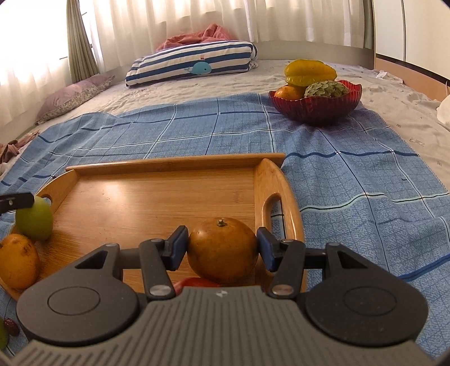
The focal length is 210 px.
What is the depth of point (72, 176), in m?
0.296
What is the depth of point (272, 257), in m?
0.092
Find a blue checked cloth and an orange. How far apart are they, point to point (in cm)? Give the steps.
Blue checked cloth: pixel (351, 174), depth ≈ 23.2 cm
Orange: pixel (222, 253), depth ≈ 11.2 cm
Gap across the image ≈ 17.2 cm
Depth gap = 23.2 - 11.2 = 12.0 cm
Distance = √(gap across the image² + depth gap²) = √(17.2² + 12.0²) = 21.0 cm
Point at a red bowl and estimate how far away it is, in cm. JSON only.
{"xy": [315, 110], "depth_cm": 34.7}
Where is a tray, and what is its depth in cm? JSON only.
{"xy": [174, 163], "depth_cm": 28.0}
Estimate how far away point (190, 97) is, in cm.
63.2
